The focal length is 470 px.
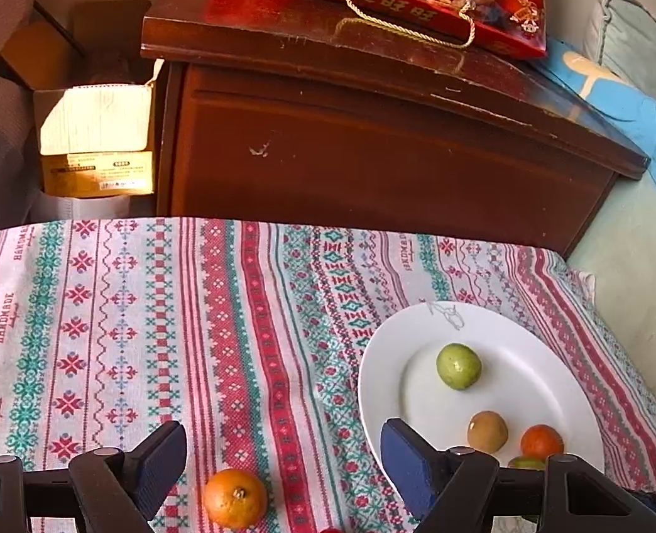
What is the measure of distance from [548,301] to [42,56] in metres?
0.63

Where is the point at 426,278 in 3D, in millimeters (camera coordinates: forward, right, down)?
(398, 85, 10)

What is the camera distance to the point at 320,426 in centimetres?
26.4

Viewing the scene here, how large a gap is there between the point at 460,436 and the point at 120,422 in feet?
0.69

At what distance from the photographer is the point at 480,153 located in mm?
390

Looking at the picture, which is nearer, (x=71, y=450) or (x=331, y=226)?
(x=71, y=450)

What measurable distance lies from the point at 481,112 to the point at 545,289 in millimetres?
208

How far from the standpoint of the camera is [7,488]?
0.07m

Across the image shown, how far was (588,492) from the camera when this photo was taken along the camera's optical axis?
0.07 metres

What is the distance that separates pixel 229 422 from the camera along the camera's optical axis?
0.25 m

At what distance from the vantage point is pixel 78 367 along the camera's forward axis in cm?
24.7

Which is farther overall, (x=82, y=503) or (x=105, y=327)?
(x=105, y=327)

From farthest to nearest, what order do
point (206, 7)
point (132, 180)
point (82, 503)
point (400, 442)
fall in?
point (132, 180)
point (206, 7)
point (400, 442)
point (82, 503)

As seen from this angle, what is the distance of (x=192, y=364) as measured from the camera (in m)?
0.27

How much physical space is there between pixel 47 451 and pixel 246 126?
25.7 cm

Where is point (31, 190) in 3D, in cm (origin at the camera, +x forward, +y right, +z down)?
(45.7, -33.7, -9.6)

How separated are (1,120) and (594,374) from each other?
606 mm

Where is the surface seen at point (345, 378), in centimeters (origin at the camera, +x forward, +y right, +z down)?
(29.4, 1.2, 7.1)

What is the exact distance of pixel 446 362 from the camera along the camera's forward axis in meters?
0.31

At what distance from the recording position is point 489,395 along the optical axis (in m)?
0.32

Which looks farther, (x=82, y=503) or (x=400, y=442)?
(x=400, y=442)

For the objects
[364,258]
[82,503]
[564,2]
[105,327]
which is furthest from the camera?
[564,2]

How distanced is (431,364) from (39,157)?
45.5 cm
